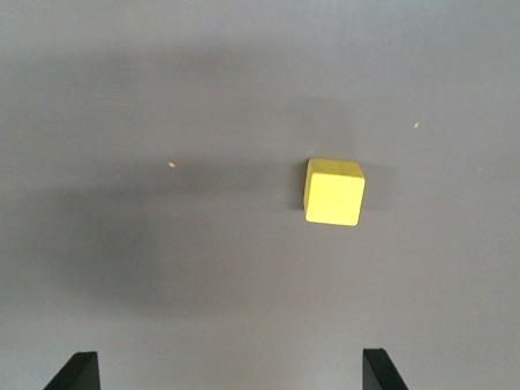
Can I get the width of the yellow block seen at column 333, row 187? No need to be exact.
About 5 centimeters.

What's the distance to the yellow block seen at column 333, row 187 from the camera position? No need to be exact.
It's 42 centimeters away.

